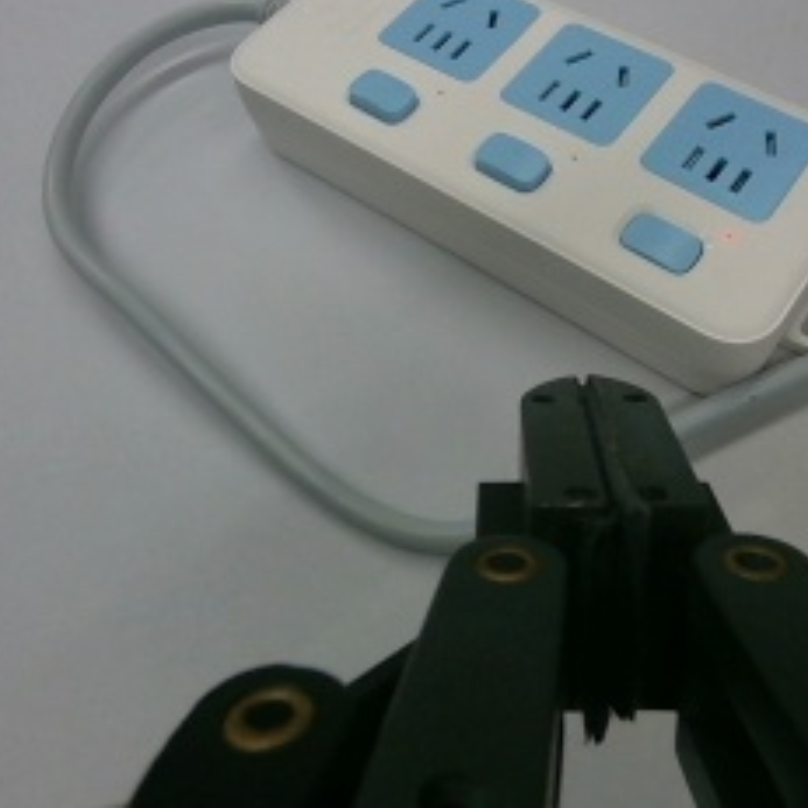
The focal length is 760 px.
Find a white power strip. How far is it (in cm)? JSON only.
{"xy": [652, 194], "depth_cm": 17.8}
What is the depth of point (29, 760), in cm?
15.7
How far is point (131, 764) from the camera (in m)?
0.156
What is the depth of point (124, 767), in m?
0.156
